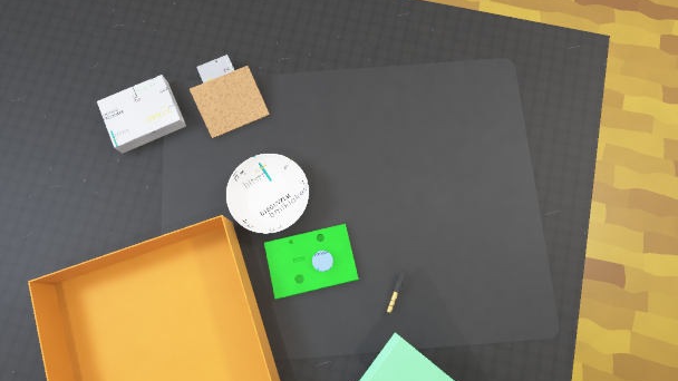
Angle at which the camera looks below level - 74°
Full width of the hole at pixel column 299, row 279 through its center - 13 mm
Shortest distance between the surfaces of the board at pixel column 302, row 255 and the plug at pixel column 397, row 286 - 49 mm
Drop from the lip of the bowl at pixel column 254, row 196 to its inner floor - 23 mm
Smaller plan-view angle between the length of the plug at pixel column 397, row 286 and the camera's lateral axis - 68°
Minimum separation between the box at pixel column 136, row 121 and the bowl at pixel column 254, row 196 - 116 mm
